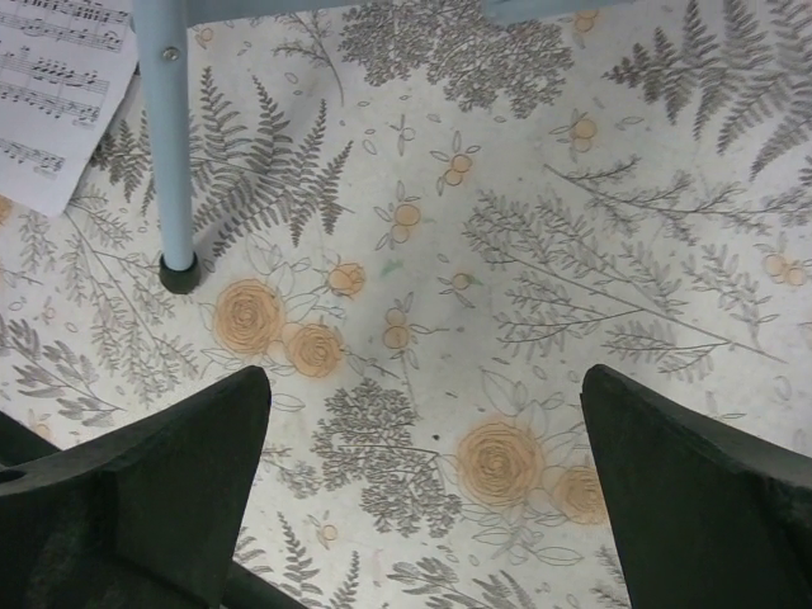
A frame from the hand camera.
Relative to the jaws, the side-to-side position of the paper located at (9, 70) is 24.7 centimeters to the left.
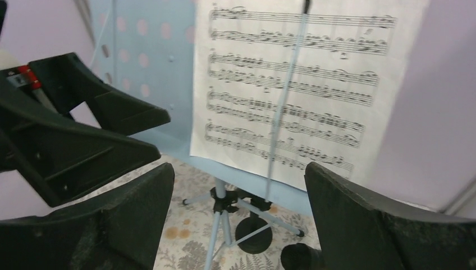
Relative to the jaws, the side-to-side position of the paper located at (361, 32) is 10.1 centimeters to the right.
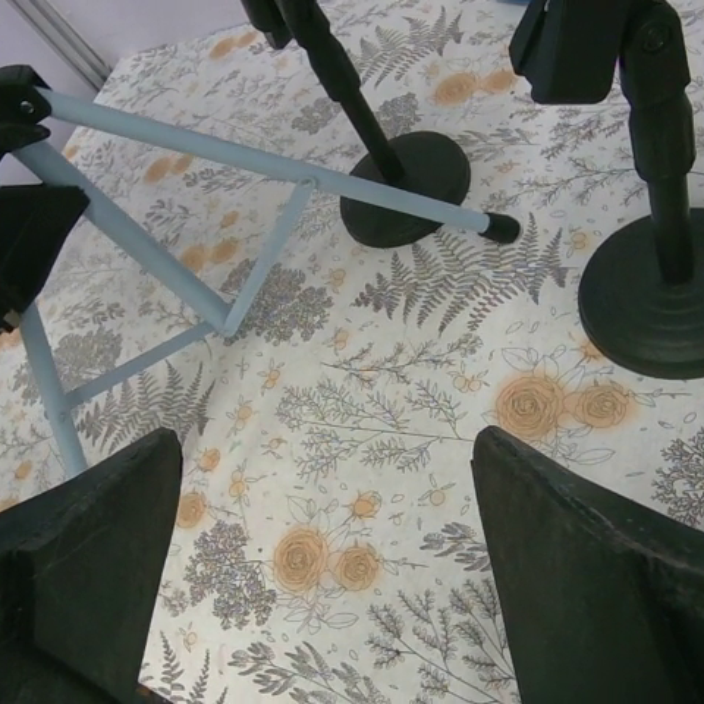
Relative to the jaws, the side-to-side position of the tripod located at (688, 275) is 19.6 centimeters to the right.
